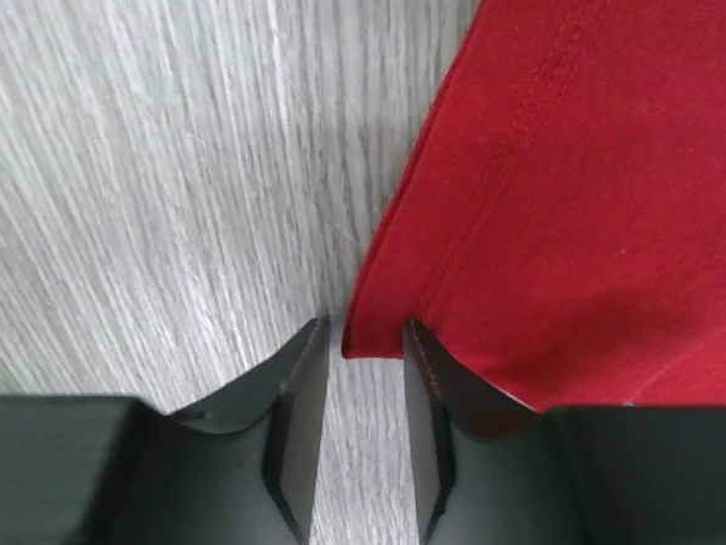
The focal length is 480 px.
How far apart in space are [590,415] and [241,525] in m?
0.046

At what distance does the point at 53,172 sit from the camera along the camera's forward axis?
0.412ft

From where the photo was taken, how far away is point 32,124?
0.390 ft

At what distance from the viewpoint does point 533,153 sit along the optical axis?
11.8 cm

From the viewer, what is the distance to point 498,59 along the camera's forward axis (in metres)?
0.107

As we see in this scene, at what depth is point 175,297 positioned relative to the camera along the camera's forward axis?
0.483 ft

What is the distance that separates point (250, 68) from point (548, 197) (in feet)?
0.264

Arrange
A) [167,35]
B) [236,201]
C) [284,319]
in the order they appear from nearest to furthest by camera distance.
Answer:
[167,35] < [236,201] < [284,319]

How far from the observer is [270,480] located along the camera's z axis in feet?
0.201

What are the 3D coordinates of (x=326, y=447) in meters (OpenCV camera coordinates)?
(-0.014, 0.067, 0.185)

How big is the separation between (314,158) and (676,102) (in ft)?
0.286

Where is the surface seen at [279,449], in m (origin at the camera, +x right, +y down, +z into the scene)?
(-0.012, 0.025, 0.067)

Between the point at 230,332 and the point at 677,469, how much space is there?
0.139m

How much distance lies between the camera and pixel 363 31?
0.346 feet

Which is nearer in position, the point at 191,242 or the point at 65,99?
the point at 65,99

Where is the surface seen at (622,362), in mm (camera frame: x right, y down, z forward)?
(83, 29, 152)

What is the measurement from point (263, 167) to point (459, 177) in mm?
50

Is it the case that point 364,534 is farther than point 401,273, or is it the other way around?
point 364,534

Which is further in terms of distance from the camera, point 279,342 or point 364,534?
point 364,534

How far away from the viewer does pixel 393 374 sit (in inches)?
6.45

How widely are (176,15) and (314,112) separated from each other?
0.117ft

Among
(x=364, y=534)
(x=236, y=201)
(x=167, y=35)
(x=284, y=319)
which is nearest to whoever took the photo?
(x=167, y=35)

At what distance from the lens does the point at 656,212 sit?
0.125m
